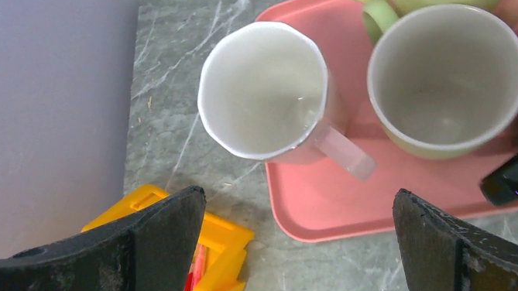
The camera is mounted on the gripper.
### How far is the cup at (447, 79) from the end of the gripper fingers in centimeters? Just the number.
16.7

### How far is the mug at (273, 115) from the end of the gripper fingers in centimeters? Just the number.
14.7

### How far is the pink tray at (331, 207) from the end of the gripper fingers in centimeters? Just the number.
14.5

